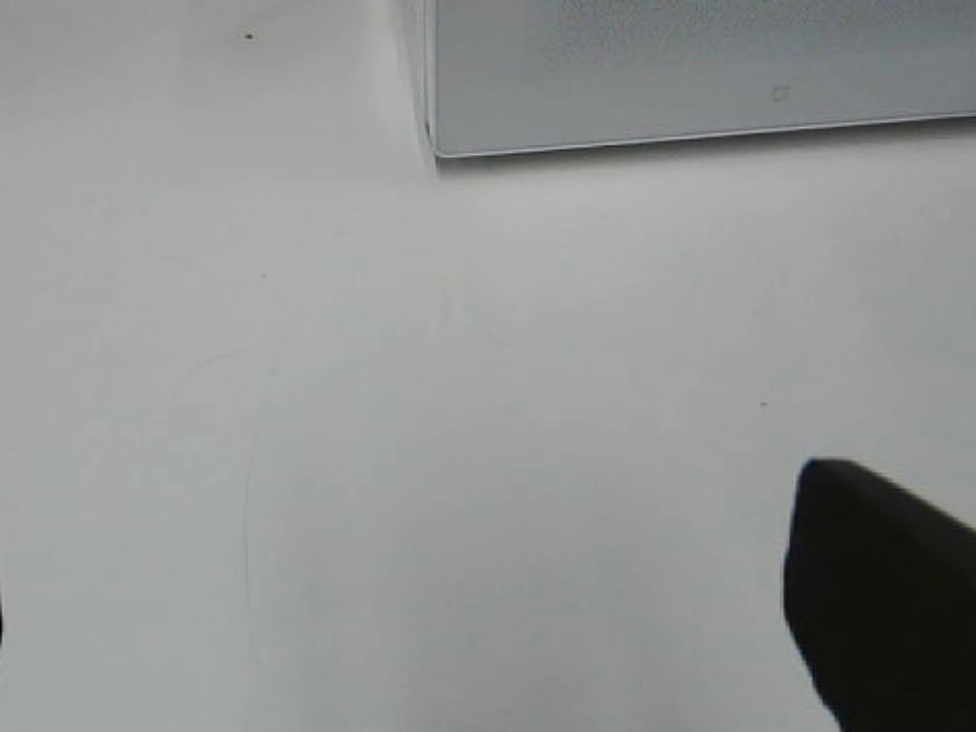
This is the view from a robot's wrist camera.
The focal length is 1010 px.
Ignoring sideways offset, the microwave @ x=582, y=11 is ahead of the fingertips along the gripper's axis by 38.0 cm.
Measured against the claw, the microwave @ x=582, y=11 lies right.
